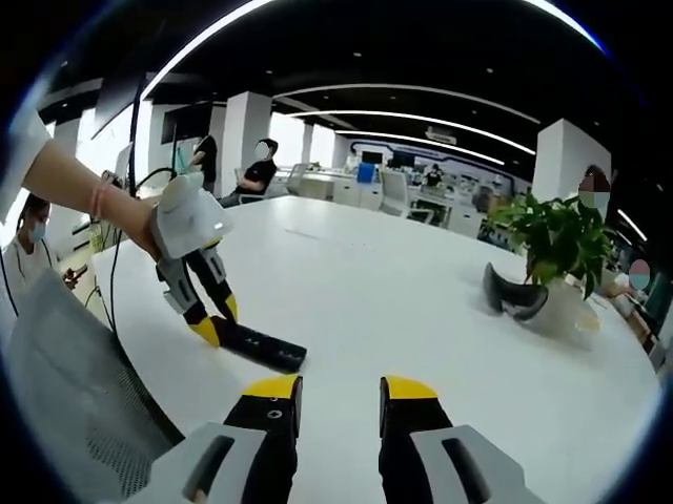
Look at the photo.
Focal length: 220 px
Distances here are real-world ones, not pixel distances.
### Can you measure the spot at pixel [352, 382] to the spot at pixel [247, 324]?
The distance is about 6.5 inches.

### What's the distance from my viewpoint to the spot at pixel [352, 382]?
About 9.1 inches from the camera.

### Which has the larger distance to the camera, the remote at [268, 349] or the table at [421, 294]?
It's the table.

### How much distance separates the camera from the spot at pixel [247, 324]?
11.5 inches or so.

### Okay, the spot at pixel [508, 376] versus the spot at pixel [280, 391]: which one's closer to the camera?
Pretty sure it's the spot at pixel [280, 391].

### Is the spot at pixel [395, 294] at a shallower depth than the spot at pixel [307, 349]?
no

### Tell me the distance from the viewpoint to the spot at pixel [399, 315].
Roughly 13.9 inches.

